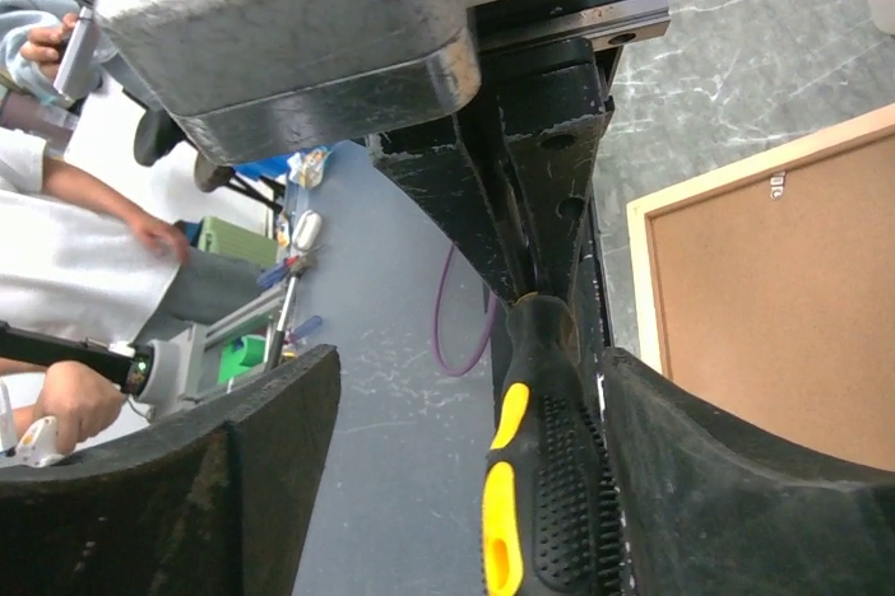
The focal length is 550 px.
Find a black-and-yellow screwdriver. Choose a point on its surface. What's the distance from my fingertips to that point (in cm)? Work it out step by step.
Where the fingertips would meet: at (469, 357), depth ≈ 14.9 cm
Black-and-yellow screwdriver: at (553, 535), depth ≈ 10.4 cm
Ahead = object depth − fingertip depth = 10.4 − 14.9 = -4.5 cm
Right of the fingertips ≈ 1.8 cm
Down from the fingertips ≈ 2.8 cm
Straight-line distance = √(ahead² + right² + down²) = √((-4.5)² + 1.8² + 2.8²) = 5.6 cm
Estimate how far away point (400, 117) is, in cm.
7.5
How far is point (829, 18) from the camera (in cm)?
39.9
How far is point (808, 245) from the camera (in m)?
0.363
